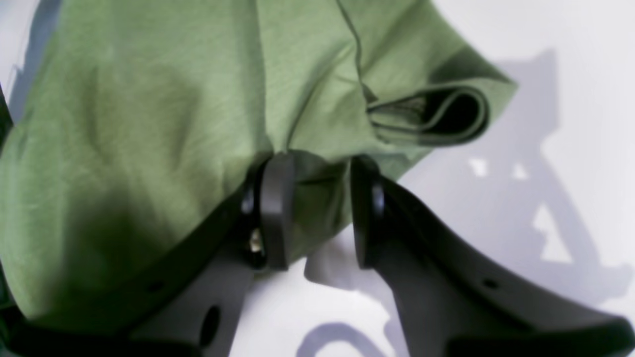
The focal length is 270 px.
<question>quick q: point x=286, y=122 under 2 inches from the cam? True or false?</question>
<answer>false</answer>
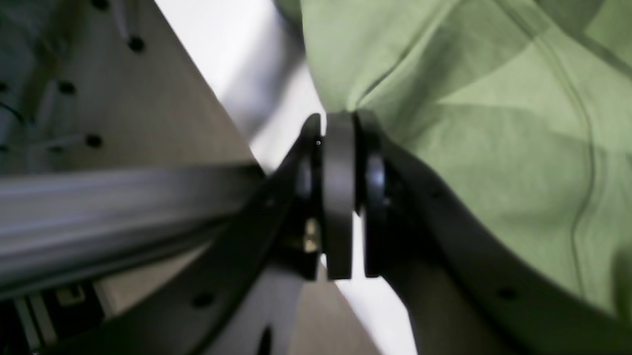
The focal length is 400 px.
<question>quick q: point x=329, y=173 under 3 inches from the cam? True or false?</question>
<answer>false</answer>
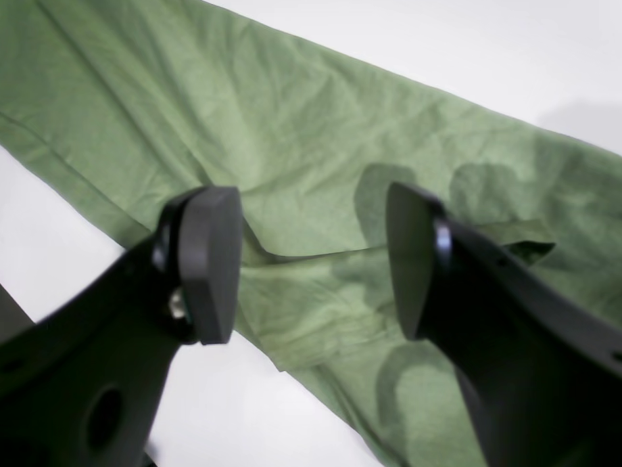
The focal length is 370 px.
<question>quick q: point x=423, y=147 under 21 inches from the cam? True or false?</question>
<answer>true</answer>
